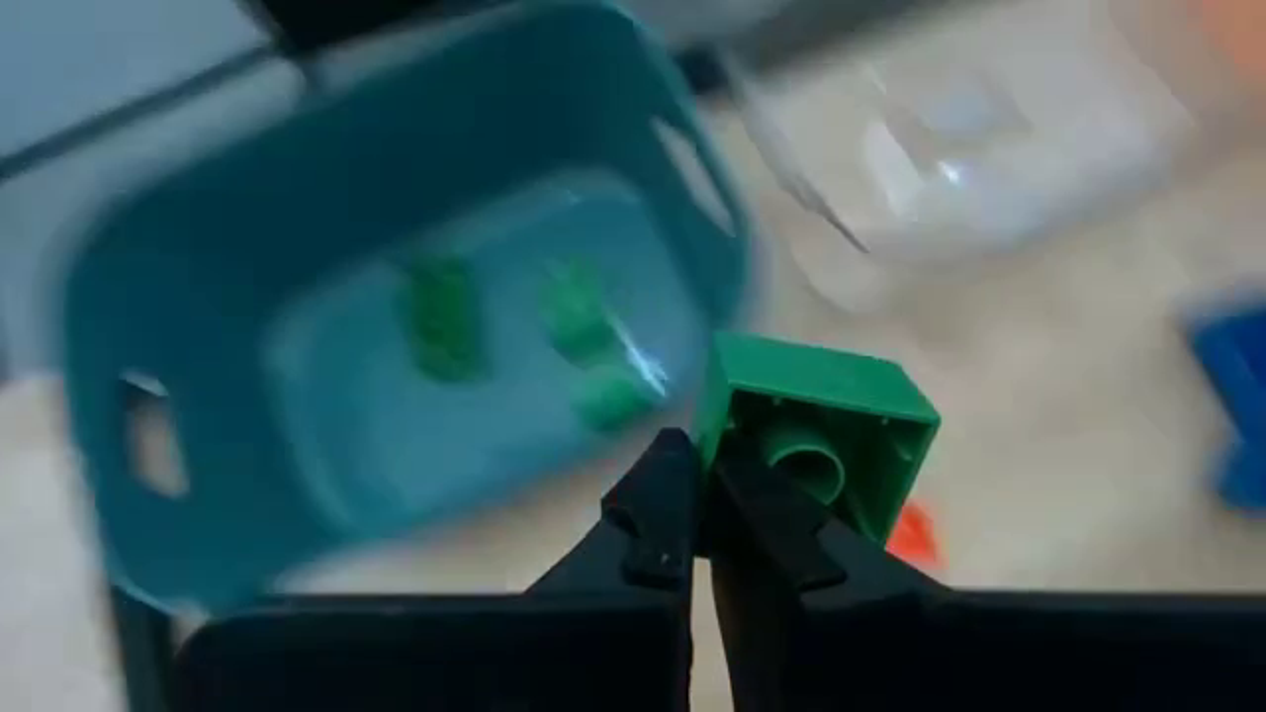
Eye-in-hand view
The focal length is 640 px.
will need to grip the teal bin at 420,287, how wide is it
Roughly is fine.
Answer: 19cm.
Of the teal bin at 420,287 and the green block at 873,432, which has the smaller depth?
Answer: The green block.
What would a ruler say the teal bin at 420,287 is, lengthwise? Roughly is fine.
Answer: 28cm.
